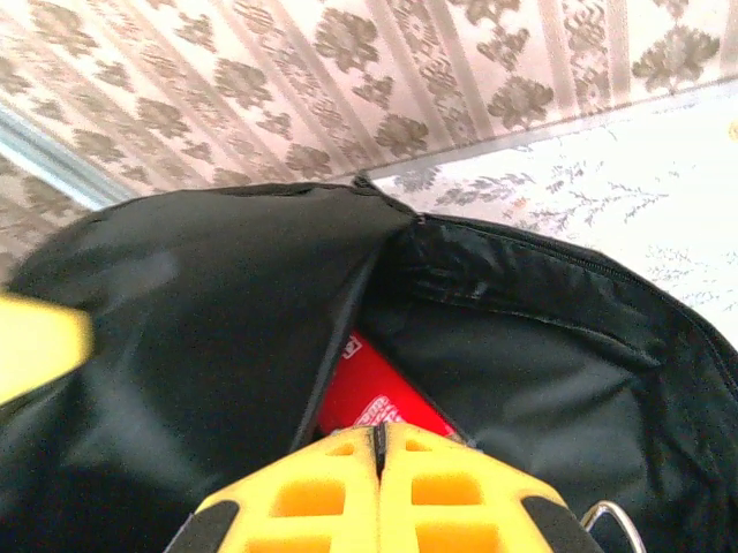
Find the distance between the spot at (629,95) and the camera. Answer in cm. Round it.
Its depth is about 46 cm.
camera to the spot at (488,462) distance pls
Answer in cm. Round it.
I'd estimate 7 cm.
What's the camera-distance offset of the spot at (573,128) beyond the spot at (290,356)? Answer in cm. Round it.
Looks like 26 cm.
So how far away from us is the spot at (667,112) in this picture? Answer in cm. Round it.
Depth: 43 cm.
Say the depth of the spot at (281,348). Answer in cm. Round it.
I'd say 21 cm.
Tell me how far into the scene the spot at (517,136) sits, measured from the camera. Answer in cm. Round it.
Looks like 50 cm.
